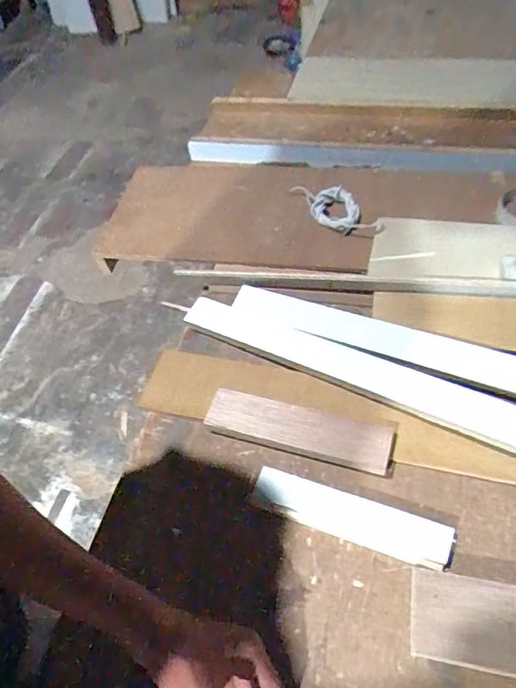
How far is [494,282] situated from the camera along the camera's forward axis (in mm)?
628

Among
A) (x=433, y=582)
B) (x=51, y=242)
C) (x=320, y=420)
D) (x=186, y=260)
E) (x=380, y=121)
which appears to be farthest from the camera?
(x=51, y=242)

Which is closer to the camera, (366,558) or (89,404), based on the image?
(366,558)

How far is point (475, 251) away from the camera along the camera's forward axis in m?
0.661

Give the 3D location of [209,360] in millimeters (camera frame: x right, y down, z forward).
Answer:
(-64, 22, 672)

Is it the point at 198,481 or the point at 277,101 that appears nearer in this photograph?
the point at 198,481

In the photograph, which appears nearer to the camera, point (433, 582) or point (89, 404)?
point (433, 582)

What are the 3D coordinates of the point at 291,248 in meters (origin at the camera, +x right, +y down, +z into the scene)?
(0.050, -0.140, 0.750)

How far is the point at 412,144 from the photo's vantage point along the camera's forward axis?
83.0 cm

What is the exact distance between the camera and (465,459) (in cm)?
54.4

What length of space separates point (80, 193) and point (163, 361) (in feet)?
5.786

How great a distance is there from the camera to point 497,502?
1.715 ft

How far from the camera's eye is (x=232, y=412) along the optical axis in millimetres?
596

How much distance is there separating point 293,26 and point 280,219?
4.422 feet

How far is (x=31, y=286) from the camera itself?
1.881 metres

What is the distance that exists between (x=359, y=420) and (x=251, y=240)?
0.343m

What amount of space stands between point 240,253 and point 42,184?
1817 mm

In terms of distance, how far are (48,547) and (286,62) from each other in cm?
194.2

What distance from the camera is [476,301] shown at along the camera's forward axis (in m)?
0.631

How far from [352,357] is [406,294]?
118mm

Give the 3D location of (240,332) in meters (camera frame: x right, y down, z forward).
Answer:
(-0.023, -0.016, 0.678)

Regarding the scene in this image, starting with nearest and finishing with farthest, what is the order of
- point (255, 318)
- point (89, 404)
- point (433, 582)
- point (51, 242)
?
point (433, 582) < point (255, 318) < point (89, 404) < point (51, 242)

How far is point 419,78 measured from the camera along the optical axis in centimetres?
85.8
